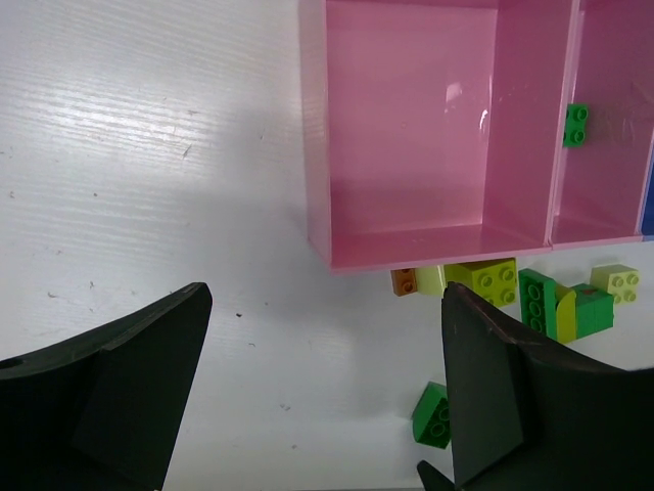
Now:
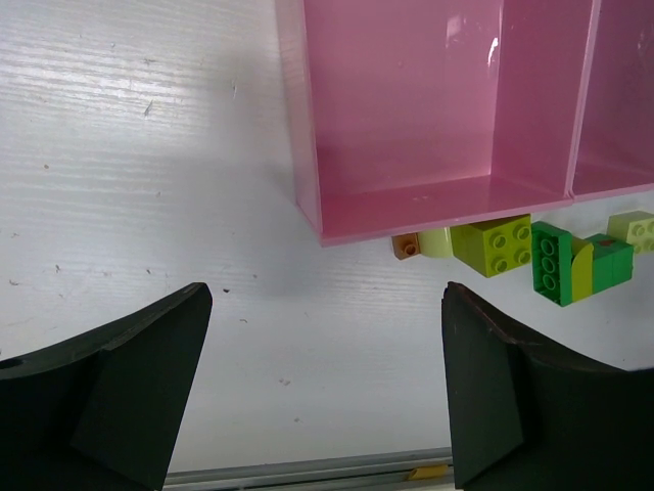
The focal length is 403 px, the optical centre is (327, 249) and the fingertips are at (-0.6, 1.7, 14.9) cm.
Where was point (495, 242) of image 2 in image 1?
[482, 282]
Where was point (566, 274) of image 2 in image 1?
[551, 318]
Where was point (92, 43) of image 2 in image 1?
[147, 96]
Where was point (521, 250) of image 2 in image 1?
[506, 290]
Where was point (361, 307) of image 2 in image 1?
[361, 339]
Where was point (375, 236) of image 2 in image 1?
[378, 269]
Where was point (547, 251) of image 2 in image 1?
[534, 296]
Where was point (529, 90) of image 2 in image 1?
[514, 153]
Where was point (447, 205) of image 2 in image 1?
[442, 246]
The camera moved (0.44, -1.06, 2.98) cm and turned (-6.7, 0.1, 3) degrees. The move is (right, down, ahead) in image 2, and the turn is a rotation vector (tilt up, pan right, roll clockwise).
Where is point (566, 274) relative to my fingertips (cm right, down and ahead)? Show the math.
In image 1: (551, 318)
Lens distortion: small
Without the rotation = (551, 318) rotated by (6.7, -0.1, -3) degrees = (550, 259)
Disparity in x = 550 - 566 = -16 px
Pixels from centre = 550 - 327 = 223 px
Depth = (focal length · move right - pixels from centre · move ahead) / disparity = (403 · 0.44 - 223 · 2.98) / (-16) = (177.32 - 664.54) / (-16) = -487.22 / (-16) = 30.5 cm
Right of the camera ≈ 18.4 cm
Down from the camera ≈ 1.9 cm
Offset = (right, down, depth) - fingertips = (18.4, 1.9, 30.5) - (-0.6, 1.7, 14.9) = (19.0, 0.2, 15.6) cm
Is that point where the fingertips would close? no
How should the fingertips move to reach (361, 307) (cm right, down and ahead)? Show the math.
In image 1: (361, 339)
Lens distortion: small
Without the rotation = (361, 339) rotated by (6.7, -0.1, -3) degrees = (363, 289)
Disparity in y = 289 - 307 = -18 px
Pixels from centre = 289 - 249 = 40 px
Depth = (focal length · move down - pixels from centre · move ahead) / disparity = (403 · (-1.06) - 40 · 2.98) / (-18) = (-427.18 - 119.2) / (-18) = -546.38 / (-18) = 30.4 cm
Right of the camera = (x - centre x) · depth / focal length = (361 - 327) · 30.4 / 403 = 2.6 cm
Down from the camera = (y - centre y) · depth / focal length = (307 - 249) · 30.4 / 403 = 4.4 cm
Offset = (right, down, depth) - fingertips = (2.6, 4.4, 30.4) - (-0.6, 1.7, 14.9) = (3.2, 2.7, 15.5) cm
Is that point where the fingertips would close? no
